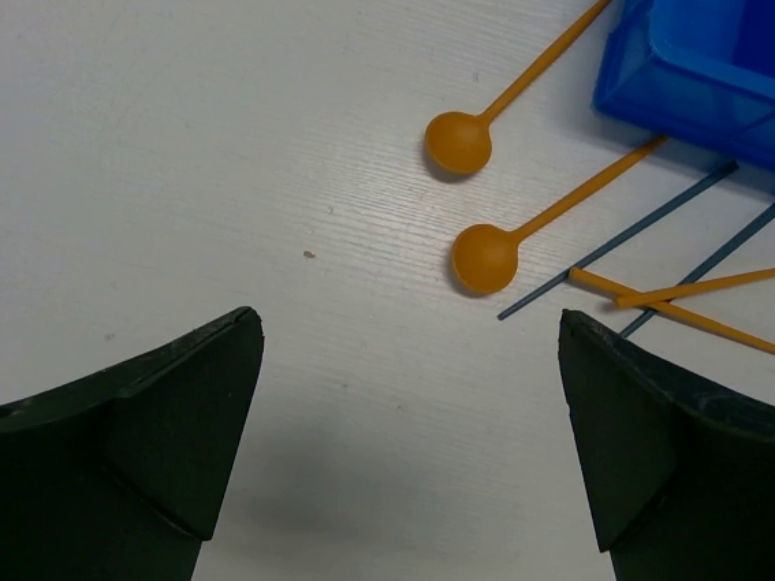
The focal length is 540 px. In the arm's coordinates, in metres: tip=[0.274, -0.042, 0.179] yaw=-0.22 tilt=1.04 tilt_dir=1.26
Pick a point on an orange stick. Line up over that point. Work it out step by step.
Orange stick: pixel (690, 317)
Going straight down, the gripper lands at: (378, 331)
Error right in the image ≈ 0.192 m
Error up in the image ≈ 0.008 m
Image right, in the arm's axes = (cos(yaw), sin(yaw)) = (cos(-0.22), sin(-0.22)) = (0.976, -0.218)
Image up, in the arm's axes = (-sin(yaw), cos(yaw)) = (0.218, 0.976)
Move = error right · image right + error up · image up = 0.192 · (0.976, -0.218) + 0.008 · (0.218, 0.976) = (0.189, -0.034) m
Goal = tip + move = (0.274, -0.042) + (0.189, -0.034) = (0.463, -0.076) m
Length of the move = √(0.189² + (-0.034)²) = 0.192 m
Lined up before moving (within 0.02 m)? 0.192 ≥ 0.02, so no
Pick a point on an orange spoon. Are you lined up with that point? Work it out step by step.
Orange spoon: pixel (457, 136)
Going straight down, the gripper lands at: (378, 331)
Error right in the image ≈ 0.043 m
Error up in the image ≈ 0.113 m
Image right, in the arm's axes = (cos(yaw), sin(yaw)) = (cos(-0.22), sin(-0.22)) = (0.976, -0.218)
Image up, in the arm's axes = (-sin(yaw), cos(yaw)) = (0.218, 0.976)
Move = error right · image right + error up · image up = 0.043 · (0.976, -0.218) + 0.113 · (0.218, 0.976) = (0.067, 0.101) m
Goal = tip + move = (0.274, -0.042) + (0.067, 0.101) = (0.341, 0.059) m
Length of the move = √(0.067² + 0.101²) = 0.121 m
Lined up (within 0.02 m)? 0.121 ≥ 0.02, so no
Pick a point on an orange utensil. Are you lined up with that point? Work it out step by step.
Orange utensil: pixel (718, 283)
Going straight down, the gripper lands at: (378, 331)
Error right in the image ≈ 0.214 m
Error up in the image ≈ 0.029 m
Image right, in the arm's axes = (cos(yaw), sin(yaw)) = (cos(-0.22), sin(-0.22)) = (0.976, -0.218)
Image up, in the arm's axes = (-sin(yaw), cos(yaw)) = (0.218, 0.976)
Move = error right · image right + error up · image up = 0.214 · (0.976, -0.218) + 0.029 · (0.218, 0.976) = (0.215, -0.018) m
Goal = tip + move = (0.274, -0.042) + (0.215, -0.018) = (0.489, -0.060) m
Length of the move = √(0.215² + (-0.018)²) = 0.216 m
Lined up (within 0.02 m)? 0.216 ≥ 0.02, so no
